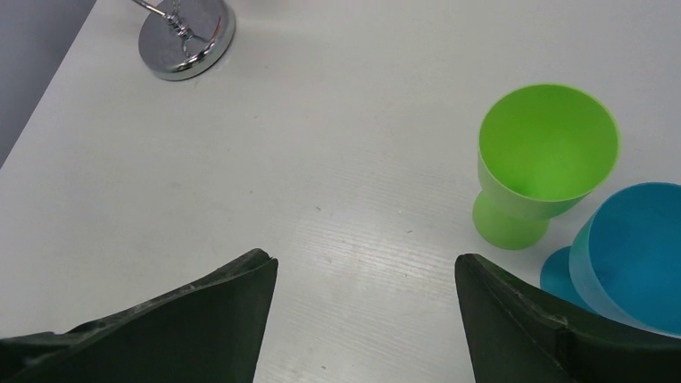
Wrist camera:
**Question:** If we only count the gripper's forward direction, how far is the green cup at column 547, row 138 from the fingertips (centimeters)? Round it. Leave out the unit.
**Answer:** 14

**Question:** Where does the blue cup at column 652, row 268 sit, left or right, with respect to the gripper?
**Answer:** right

**Question:** Sideways adjustment for the green cup at column 547, row 138 (centimeters)? Round it. Leave out the unit. Positive means right.
**Answer:** +13

**Question:** Would the hand remain short of the blue cup at column 652, row 268 following a 3cm forward move along its axis? (Y/N)
**Answer:** Y

